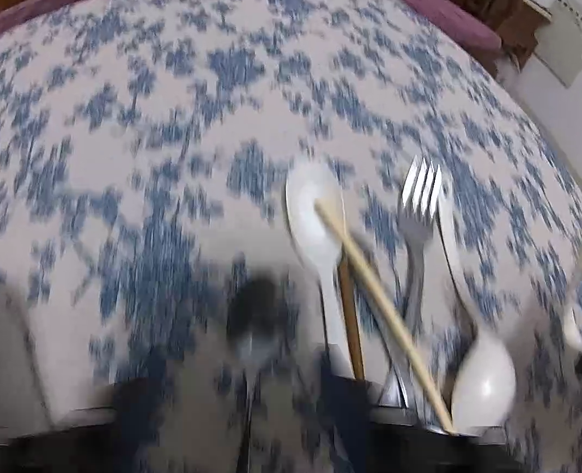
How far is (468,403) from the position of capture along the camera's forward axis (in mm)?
146

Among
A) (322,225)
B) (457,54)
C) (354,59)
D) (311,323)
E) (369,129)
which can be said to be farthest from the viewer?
(457,54)

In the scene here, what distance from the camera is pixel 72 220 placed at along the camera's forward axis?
0.166 meters

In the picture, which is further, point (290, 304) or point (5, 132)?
point (5, 132)

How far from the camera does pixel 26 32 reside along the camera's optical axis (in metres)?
0.268

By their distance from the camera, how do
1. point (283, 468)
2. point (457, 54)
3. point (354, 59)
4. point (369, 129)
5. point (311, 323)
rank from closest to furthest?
1. point (283, 468)
2. point (311, 323)
3. point (369, 129)
4. point (354, 59)
5. point (457, 54)

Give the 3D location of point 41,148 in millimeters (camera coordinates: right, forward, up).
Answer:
(-175, 187, 69)

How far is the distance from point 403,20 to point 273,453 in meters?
0.528

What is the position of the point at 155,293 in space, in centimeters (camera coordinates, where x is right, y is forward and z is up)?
(-6.8, 15.7, -2.8)

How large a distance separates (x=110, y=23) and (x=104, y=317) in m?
0.334

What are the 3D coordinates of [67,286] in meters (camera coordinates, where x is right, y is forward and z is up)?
(-0.118, 0.147, -0.025)

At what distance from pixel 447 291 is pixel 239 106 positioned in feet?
0.624

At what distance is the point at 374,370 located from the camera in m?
0.160

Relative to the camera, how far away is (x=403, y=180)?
228mm

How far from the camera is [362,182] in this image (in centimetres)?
21.8

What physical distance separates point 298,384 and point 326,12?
412 mm

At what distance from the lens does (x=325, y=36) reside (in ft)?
1.034

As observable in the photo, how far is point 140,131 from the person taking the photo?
0.676 feet

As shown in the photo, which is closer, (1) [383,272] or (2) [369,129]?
(1) [383,272]

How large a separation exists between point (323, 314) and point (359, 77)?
22.4cm

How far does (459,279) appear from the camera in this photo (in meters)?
0.198

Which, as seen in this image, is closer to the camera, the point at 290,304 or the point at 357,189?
the point at 290,304

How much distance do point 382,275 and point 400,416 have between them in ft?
0.358
